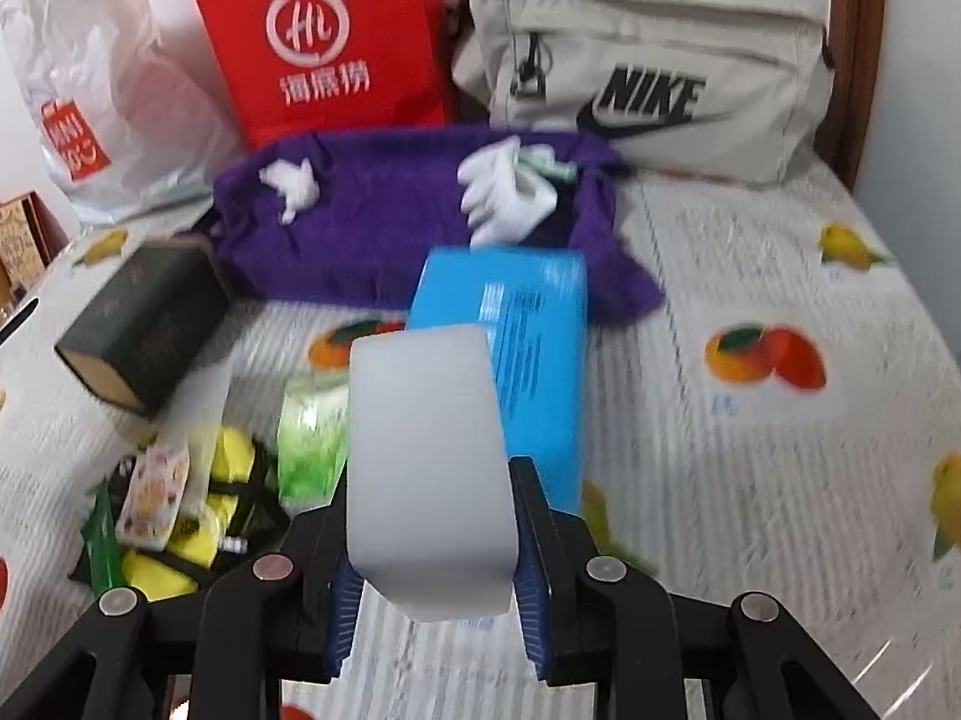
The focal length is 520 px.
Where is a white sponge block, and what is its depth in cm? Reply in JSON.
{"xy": [431, 523], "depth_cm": 8.0}
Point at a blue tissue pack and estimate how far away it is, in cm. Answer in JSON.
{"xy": [529, 296], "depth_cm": 24.6}
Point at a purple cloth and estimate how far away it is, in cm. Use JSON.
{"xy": [389, 202], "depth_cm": 43.5}
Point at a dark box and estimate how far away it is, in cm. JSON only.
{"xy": [152, 319], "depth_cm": 29.8}
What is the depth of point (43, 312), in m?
0.436
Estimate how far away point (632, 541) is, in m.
0.211
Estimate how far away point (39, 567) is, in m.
0.232
